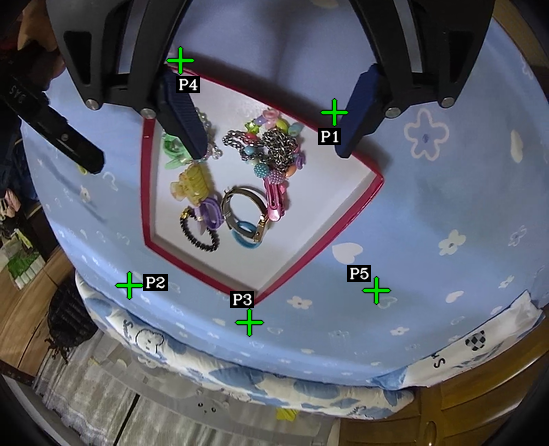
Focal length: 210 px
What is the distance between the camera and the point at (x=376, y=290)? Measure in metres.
0.273m
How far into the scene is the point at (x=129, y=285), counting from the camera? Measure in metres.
0.542m
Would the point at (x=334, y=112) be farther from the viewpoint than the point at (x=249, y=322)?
Nope
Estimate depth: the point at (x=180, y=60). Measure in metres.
0.143m
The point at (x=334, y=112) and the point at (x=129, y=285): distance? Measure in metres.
0.719m
